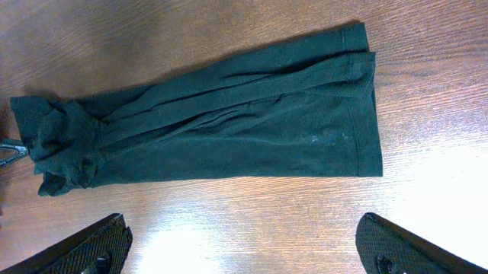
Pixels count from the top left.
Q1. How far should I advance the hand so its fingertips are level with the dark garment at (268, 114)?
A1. ~21.0 centimeters

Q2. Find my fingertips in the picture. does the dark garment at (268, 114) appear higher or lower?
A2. higher

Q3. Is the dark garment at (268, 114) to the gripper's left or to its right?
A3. right

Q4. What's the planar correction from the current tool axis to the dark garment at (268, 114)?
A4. right 3.1 centimeters and down 2.9 centimeters

